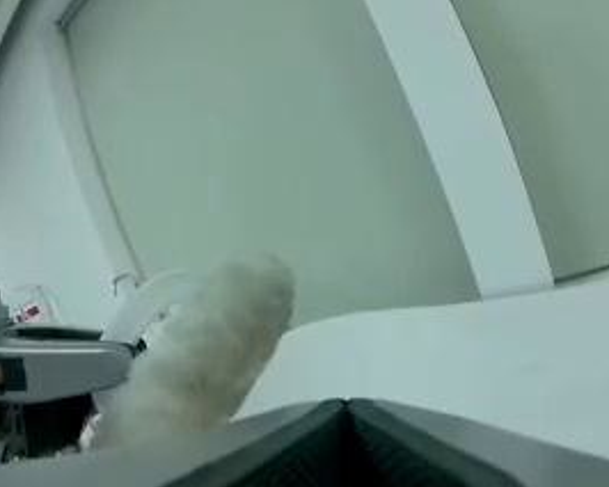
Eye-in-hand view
| the point at (484, 168) depth value | 0.8 metres. |
| more distant of the point at (101, 140) / the point at (289, 220) | The point at (101, 140). |
| the point at (463, 131) or the point at (241, 154) in front | The point at (463, 131). |
| which farther the point at (113, 172) or the point at (301, 97) | The point at (113, 172). |
| direct distance the point at (241, 154)–the point at (289, 220) | 0.3 metres. |
